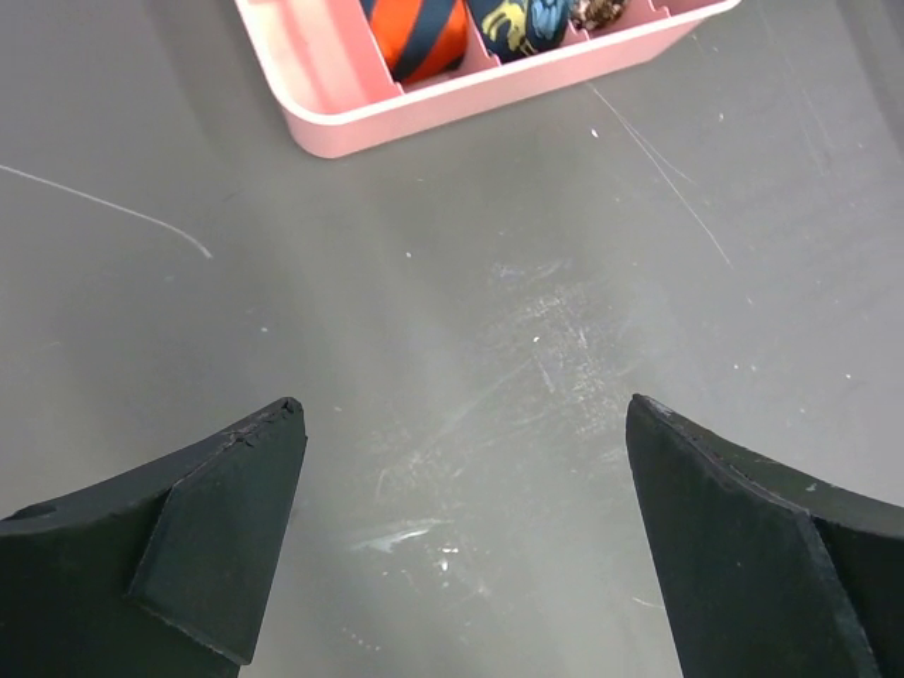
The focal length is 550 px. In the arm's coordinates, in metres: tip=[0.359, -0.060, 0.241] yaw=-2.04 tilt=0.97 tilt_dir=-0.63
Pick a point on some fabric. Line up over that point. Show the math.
Fabric: pixel (421, 34)
Going straight down, the gripper lands at: (390, 397)
Error right in the image ≈ 0.010 m
Error up in the image ≈ 0.207 m
Image right, in the arm's axes = (cos(yaw), sin(yaw)) = (cos(-2.04), sin(-2.04)) = (-0.452, -0.892)
Image up, in the arm's axes = (-sin(yaw), cos(yaw)) = (0.892, -0.452)
Move = error right * image right + error up * image up = 0.010 * (-0.452, -0.892) + 0.207 * (0.892, -0.452) = (0.180, -0.102) m
Target = tip + move = (0.359, -0.060) + (0.180, -0.102) = (0.539, -0.162) m
Length of the move = sqrt(0.180^2 + (-0.102)^2) = 0.207 m
Already lined up (within 0.02 m)? 0.207 >= 0.02, so no
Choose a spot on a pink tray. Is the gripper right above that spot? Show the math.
Pink tray: pixel (341, 99)
Going straight down, the gripper lands at: (390, 397)
Error right in the image ≈ -0.034 m
Error up in the image ≈ 0.196 m
Image right, in the arm's axes = (cos(yaw), sin(yaw)) = (cos(-2.04), sin(-2.04)) = (-0.452, -0.892)
Image up, in the arm's axes = (-sin(yaw), cos(yaw)) = (0.892, -0.452)
Move = error right * image right + error up * image up = -0.034 * (-0.452, -0.892) + 0.196 * (0.892, -0.452) = (0.190, -0.058) m
Target = tip + move = (0.359, -0.060) + (0.190, -0.058) = (0.549, -0.118) m
Length of the move = sqrt(0.190^2 + (-0.058)^2) = 0.199 m
Lined up (within 0.02 m)? 0.199 >= 0.02, so no
